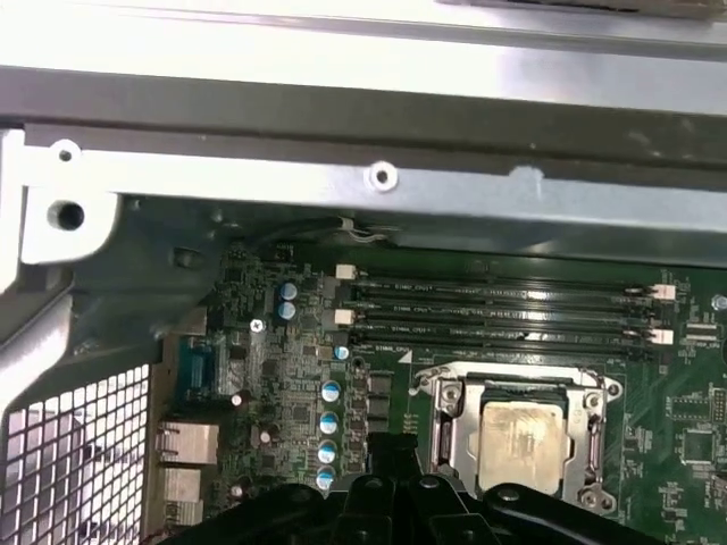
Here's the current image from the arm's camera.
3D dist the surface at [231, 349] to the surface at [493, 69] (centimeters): 21
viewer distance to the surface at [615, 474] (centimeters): 22
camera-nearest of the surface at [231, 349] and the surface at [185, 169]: surface at [185, 169]
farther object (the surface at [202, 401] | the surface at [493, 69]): surface at [493, 69]
